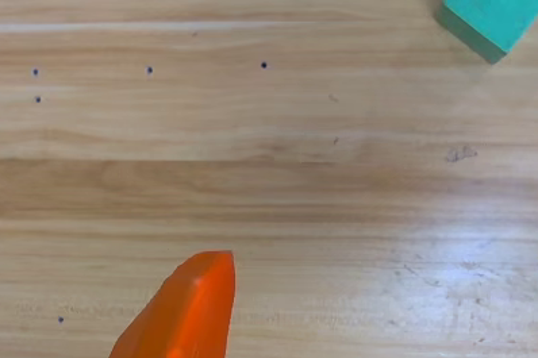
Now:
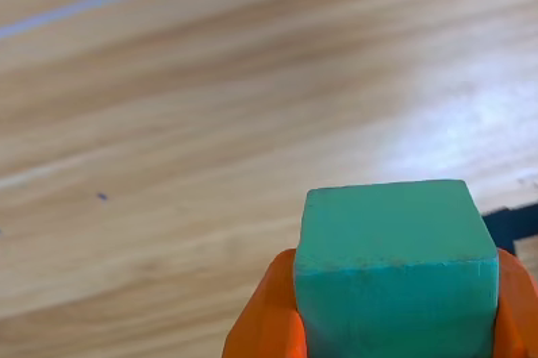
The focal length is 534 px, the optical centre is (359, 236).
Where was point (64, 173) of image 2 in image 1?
[239, 33]
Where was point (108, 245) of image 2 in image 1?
[248, 114]
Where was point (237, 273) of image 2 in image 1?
[358, 177]
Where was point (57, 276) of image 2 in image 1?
[185, 131]
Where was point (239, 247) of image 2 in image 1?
[371, 152]
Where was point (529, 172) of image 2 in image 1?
out of view
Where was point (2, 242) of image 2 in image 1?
[149, 82]
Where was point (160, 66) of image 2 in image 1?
out of view
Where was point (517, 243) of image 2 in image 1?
out of view
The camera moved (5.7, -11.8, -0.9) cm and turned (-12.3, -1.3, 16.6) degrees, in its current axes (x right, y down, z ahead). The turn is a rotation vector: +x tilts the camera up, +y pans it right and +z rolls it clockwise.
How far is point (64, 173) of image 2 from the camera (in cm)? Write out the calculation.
In image 1: (239, 33)
Lens distortion: small
Without the rotation = (239, 33) rotated by (12.3, 1.3, -16.6) degrees = (164, -61)
Shift in y = -61 - 173 = -234 px
Pixels from centre = -61 - 236 = -297 px
Depth = (focal length * move down - pixels from centre * move ahead) / shift = (534 * (-11.8) - (-297) * (-0.9)) / (-234) = (-6301.2 - 267.3) / (-234) = -6568.5 / (-234) = 28.1 cm
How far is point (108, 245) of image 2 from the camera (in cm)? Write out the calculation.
In image 1: (248, 114)
Lens distortion: small
Without the rotation = (248, 114) rotated by (12.3, 1.3, -16.6) degrees = (204, 27)
Shift in y = 27 - 245 = -218 px
Pixels from centre = 27 - 236 = -209 px
Depth = (focal length * move down - pixels from centre * move ahead) / shift = (534 * (-11.8) - (-209) * (-0.9)) / (-218) = (-6301.2 - 188.1) / (-218) = -6489.3 / (-218) = 29.8 cm
